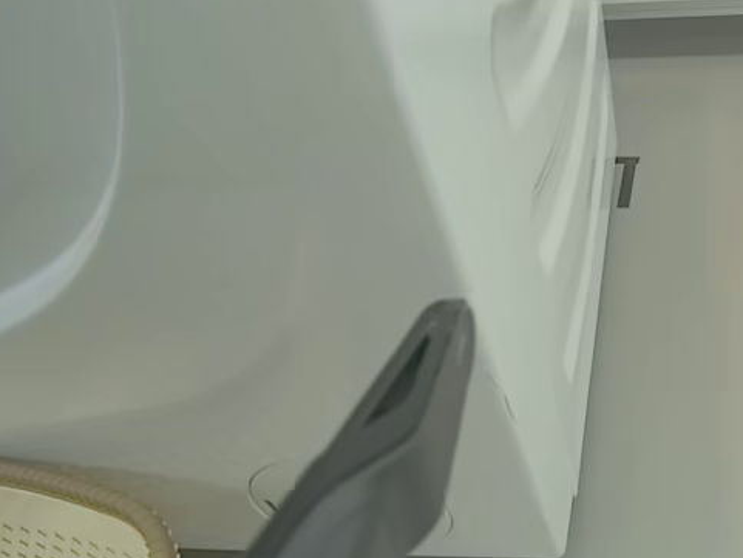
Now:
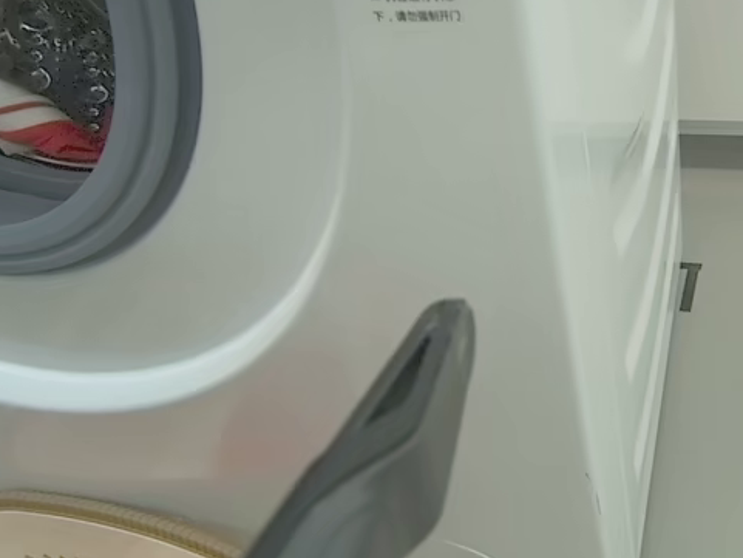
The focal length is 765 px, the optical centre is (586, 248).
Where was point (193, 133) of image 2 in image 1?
out of view
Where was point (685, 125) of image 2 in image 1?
[610, 8]
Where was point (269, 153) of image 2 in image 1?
[38, 16]
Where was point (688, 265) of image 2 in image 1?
[624, 159]
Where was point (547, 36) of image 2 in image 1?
out of view
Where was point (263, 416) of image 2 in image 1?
[111, 346]
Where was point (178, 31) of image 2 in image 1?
out of view
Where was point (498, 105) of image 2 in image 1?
out of view
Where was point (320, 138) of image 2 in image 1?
out of view
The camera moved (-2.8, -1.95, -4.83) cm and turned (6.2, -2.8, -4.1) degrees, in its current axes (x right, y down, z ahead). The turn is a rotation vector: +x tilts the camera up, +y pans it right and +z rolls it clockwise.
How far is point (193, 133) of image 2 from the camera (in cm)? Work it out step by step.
Same point in image 1: out of view, so can't triangulate
Depth by eye ≈ 28.5 cm
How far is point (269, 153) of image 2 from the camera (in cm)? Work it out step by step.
Same point in image 1: (38, 16)
Lens distortion: too large to triangulate
Depth by eye ≈ 28.3 cm
